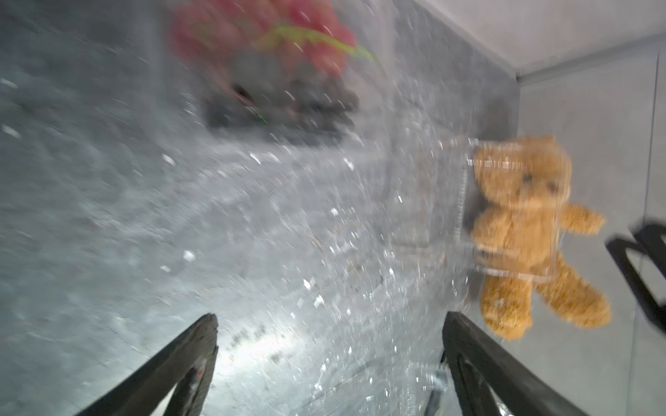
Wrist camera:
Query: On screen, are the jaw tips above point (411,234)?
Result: no
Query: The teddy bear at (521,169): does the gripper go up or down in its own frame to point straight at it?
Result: down
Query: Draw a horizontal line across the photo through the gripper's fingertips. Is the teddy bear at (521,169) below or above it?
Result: above
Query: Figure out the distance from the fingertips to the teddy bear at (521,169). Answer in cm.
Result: 40.7
